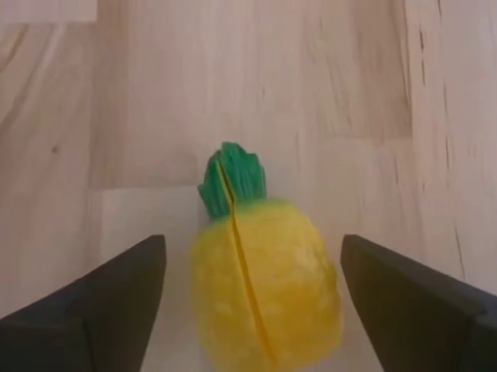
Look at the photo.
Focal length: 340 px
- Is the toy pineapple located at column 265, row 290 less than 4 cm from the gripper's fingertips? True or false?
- True.
